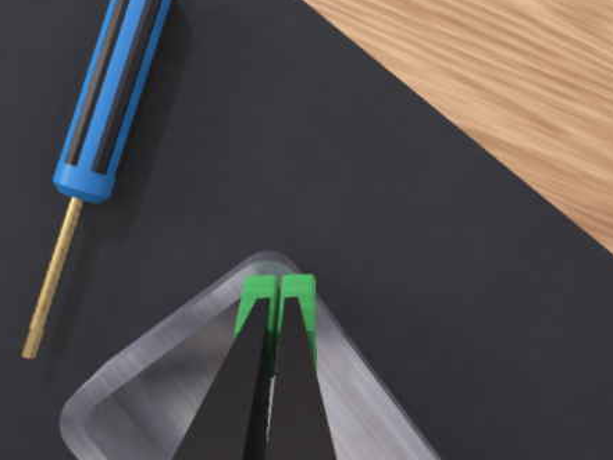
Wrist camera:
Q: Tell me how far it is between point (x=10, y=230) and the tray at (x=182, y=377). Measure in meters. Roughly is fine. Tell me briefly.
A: Roughly 0.08 m.
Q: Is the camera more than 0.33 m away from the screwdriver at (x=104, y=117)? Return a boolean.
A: False
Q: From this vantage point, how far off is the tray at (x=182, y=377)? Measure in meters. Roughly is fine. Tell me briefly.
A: Looks like 0.22 m.
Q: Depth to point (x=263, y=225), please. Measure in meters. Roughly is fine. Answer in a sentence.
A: It's about 0.23 m away.
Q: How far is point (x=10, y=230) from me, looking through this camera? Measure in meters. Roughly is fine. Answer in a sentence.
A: I'd estimate 0.22 m.
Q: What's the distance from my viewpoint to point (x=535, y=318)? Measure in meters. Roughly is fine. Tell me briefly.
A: Roughly 0.23 m from the viewpoint.
